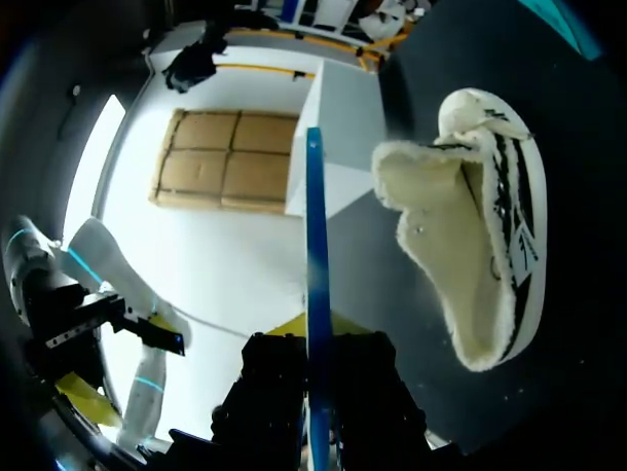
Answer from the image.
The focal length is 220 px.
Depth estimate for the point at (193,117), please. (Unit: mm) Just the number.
1376
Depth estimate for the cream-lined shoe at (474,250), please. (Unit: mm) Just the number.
152
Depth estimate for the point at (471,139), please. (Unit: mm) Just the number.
109
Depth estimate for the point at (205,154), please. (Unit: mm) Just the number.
1364
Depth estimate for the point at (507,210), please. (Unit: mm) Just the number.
91
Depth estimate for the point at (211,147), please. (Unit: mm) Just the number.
1379
